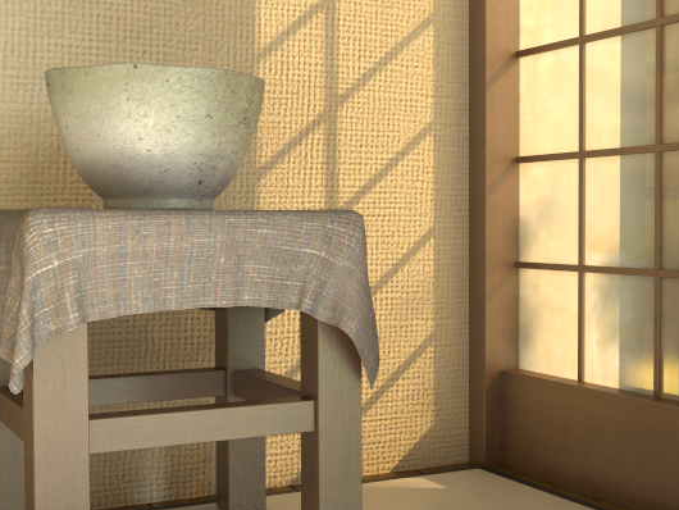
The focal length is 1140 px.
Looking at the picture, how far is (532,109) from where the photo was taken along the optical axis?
263cm

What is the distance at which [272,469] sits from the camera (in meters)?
2.52

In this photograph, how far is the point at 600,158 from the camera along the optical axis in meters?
2.40

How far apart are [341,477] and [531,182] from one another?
1037 mm

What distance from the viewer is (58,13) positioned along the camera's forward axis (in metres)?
2.31

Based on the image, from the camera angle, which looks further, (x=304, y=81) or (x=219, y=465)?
(x=304, y=81)

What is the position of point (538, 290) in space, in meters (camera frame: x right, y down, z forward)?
(0.46, 0.08, 2.61)

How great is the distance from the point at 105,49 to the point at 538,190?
100 centimetres

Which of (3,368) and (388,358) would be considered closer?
(3,368)

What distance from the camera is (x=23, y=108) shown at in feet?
7.51

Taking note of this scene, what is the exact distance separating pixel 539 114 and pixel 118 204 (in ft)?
3.59

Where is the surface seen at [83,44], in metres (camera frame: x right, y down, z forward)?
(-0.50, -0.42, 2.33)

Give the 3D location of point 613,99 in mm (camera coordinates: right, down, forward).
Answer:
(576, -329, 2353)

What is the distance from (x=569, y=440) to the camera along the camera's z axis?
7.97 feet

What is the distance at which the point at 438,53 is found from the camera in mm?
2669

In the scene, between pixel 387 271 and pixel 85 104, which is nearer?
pixel 85 104

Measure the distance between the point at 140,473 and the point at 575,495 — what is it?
0.91 metres

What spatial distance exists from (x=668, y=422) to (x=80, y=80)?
4.04ft

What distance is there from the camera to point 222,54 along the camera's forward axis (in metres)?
2.45

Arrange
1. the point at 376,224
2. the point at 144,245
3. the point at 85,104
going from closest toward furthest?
the point at 144,245, the point at 85,104, the point at 376,224

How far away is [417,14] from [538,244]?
60 cm

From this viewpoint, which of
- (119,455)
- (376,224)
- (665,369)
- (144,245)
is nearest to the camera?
(144,245)

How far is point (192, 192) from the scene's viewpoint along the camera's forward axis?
191 centimetres
